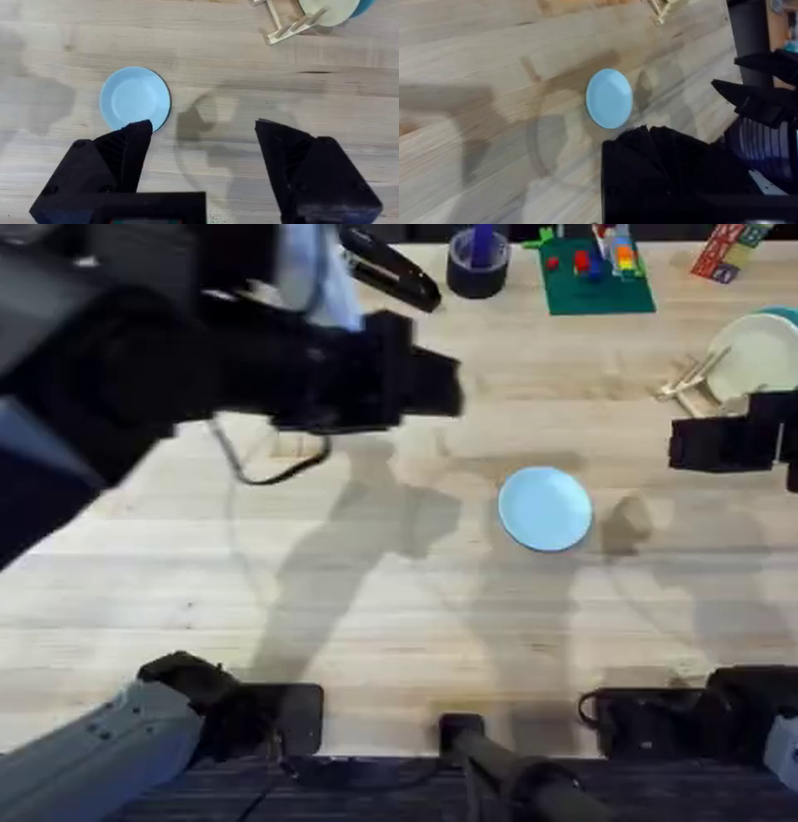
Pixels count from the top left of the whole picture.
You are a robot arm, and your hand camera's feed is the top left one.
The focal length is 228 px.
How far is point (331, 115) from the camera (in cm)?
36.8
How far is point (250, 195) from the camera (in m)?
0.38
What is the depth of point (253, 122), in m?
0.37
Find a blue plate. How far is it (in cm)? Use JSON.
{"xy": [135, 99], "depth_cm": 37.3}
